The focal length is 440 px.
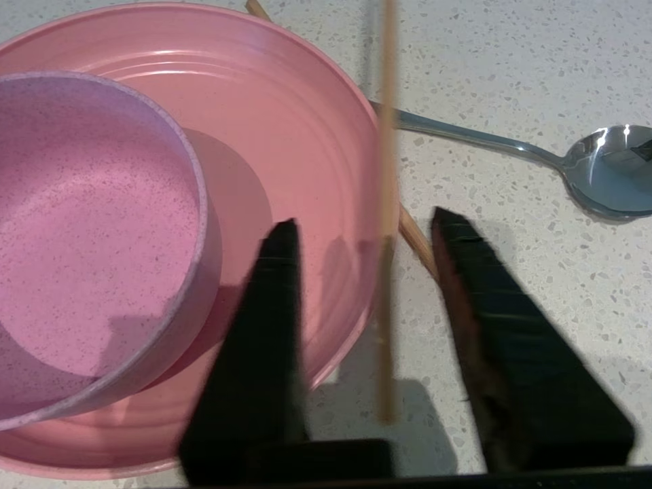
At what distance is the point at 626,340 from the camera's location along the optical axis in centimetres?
18.5

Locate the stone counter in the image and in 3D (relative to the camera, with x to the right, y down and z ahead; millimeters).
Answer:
[580, 305], at (111, 27, 189)

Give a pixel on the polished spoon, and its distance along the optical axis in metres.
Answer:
[627, 170], 0.199 metres

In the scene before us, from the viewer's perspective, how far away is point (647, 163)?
0.644 ft

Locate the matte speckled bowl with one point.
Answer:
(71,237)

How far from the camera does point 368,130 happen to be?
192mm

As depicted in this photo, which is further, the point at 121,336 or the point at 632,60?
the point at 632,60

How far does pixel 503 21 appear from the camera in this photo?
25.1 centimetres

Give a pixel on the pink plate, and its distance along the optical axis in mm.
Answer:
[308, 102], 209 mm

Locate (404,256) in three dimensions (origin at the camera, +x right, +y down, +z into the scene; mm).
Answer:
(34, 5, 197)

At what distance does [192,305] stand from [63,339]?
7.0cm

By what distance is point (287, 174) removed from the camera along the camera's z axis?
20.5 centimetres

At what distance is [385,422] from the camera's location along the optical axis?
17.1cm

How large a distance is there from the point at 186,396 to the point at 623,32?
0.971 ft

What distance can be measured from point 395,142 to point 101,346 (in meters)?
0.158

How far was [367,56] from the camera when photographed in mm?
238

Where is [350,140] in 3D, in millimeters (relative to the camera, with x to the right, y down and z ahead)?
(11, -47, 199)

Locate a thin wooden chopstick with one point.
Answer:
[386,136]

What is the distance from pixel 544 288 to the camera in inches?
7.57

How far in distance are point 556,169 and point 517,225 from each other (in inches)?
1.48
